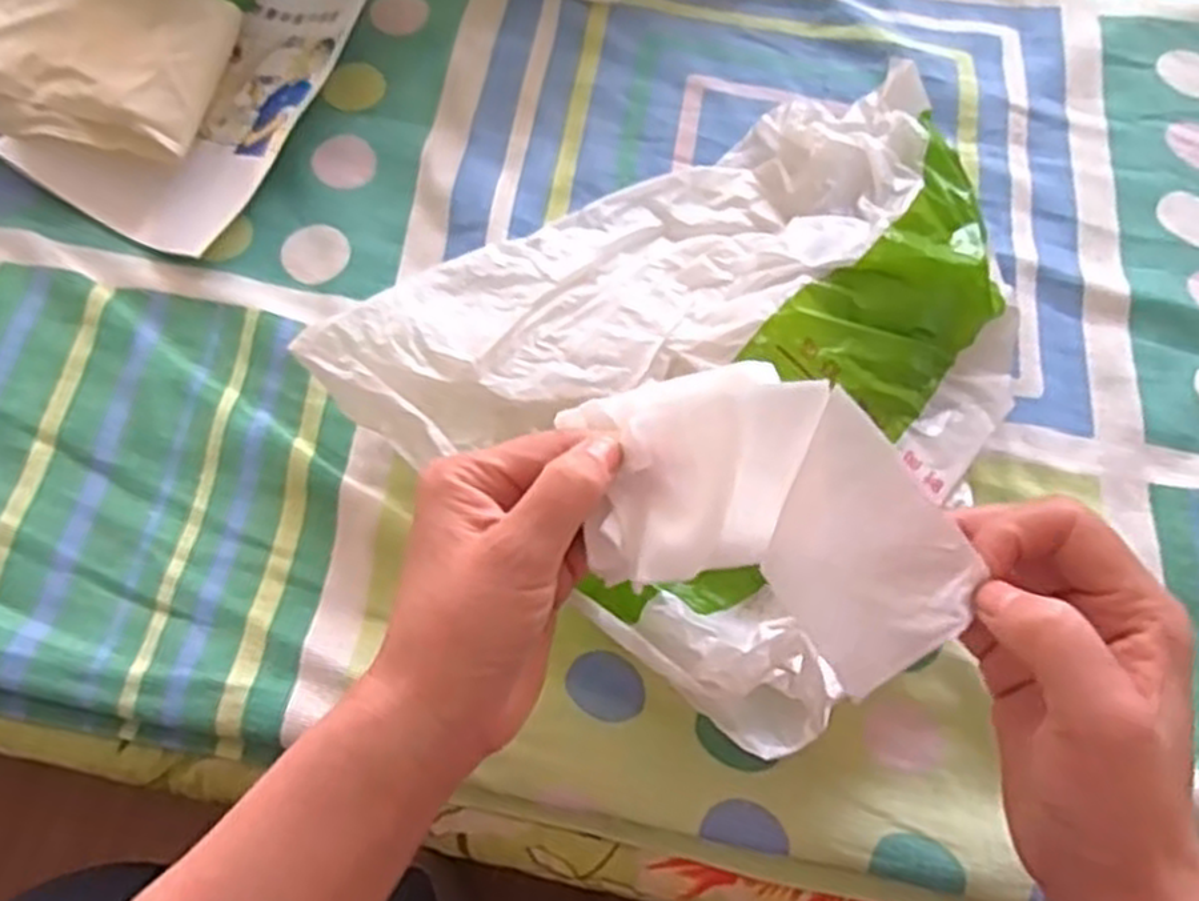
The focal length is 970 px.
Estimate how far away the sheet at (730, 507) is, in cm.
31.6
